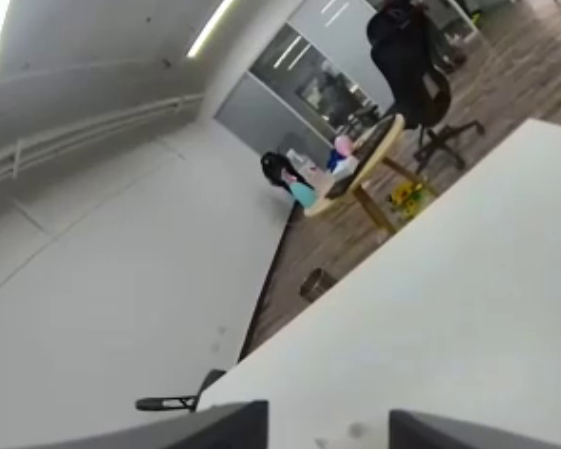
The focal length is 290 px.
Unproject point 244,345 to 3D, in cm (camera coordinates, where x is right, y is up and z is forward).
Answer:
(-40.5, -125.2, 286.3)

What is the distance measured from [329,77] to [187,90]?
2.667 metres

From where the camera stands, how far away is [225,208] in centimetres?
433.0

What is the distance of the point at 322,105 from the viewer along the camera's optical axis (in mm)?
5060

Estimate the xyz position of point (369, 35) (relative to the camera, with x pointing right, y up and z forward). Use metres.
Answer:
(0.466, 1.092, 1.463)

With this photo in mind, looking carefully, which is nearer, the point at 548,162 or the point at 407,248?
the point at 548,162

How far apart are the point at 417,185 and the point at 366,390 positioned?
1.188 meters

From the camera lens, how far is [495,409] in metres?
0.140

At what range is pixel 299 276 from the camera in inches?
118.75

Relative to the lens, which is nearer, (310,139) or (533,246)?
(533,246)

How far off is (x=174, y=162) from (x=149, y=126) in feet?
2.936

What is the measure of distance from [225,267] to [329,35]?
13.330 feet

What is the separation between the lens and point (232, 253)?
3.753m

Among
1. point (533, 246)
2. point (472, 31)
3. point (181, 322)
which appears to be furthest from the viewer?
point (472, 31)

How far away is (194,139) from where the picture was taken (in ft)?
16.881

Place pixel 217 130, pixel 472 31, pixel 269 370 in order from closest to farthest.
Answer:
pixel 269 370
pixel 472 31
pixel 217 130

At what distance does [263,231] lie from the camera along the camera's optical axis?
4523mm

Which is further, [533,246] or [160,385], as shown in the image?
[160,385]

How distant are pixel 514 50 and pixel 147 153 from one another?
15.423 ft

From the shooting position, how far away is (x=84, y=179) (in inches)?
120.92

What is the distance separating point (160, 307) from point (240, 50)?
4450 mm

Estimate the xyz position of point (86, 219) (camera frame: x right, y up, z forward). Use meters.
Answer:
(-1.980, 0.092, 2.753)

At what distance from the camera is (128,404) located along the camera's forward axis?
6.069 feet
